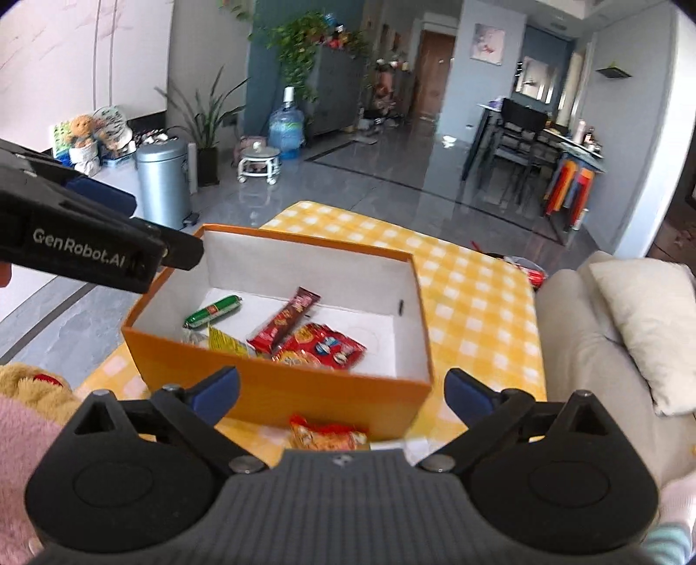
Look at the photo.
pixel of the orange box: (279, 391)
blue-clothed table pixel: no blue-clothed table visible
